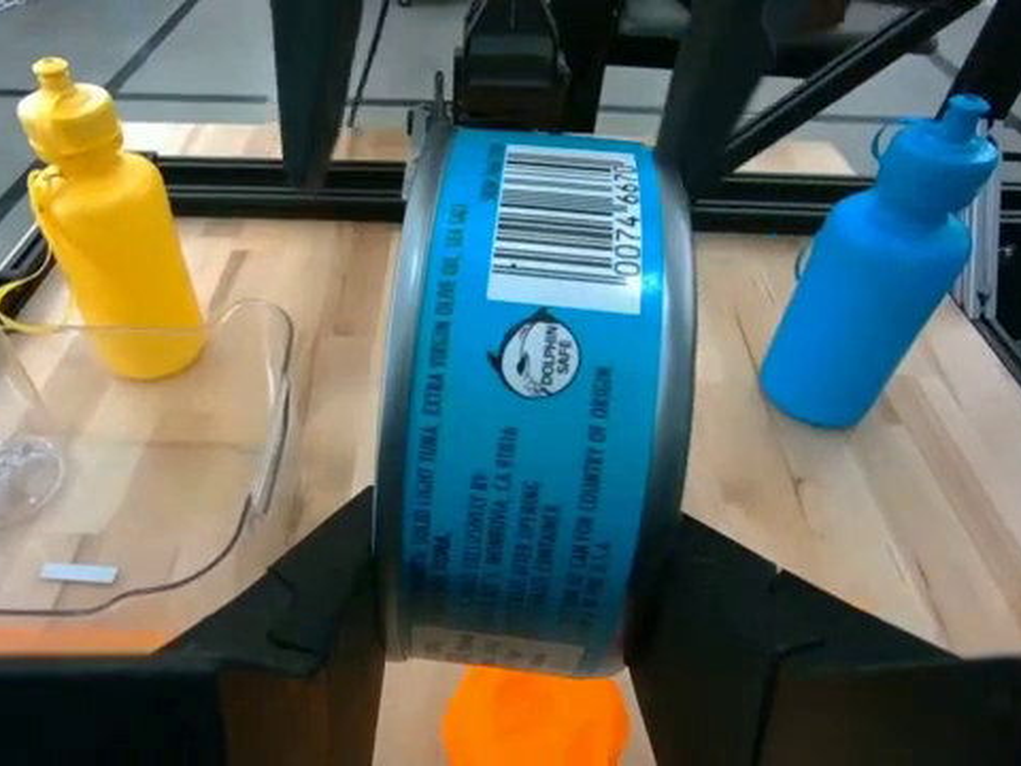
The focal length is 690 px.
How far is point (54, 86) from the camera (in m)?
0.353
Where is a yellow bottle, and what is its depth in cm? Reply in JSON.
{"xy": [98, 192], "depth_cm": 37.7}
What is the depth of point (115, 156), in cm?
38.2
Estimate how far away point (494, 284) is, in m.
0.076
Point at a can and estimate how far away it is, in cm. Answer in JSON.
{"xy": [543, 309], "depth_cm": 7.5}
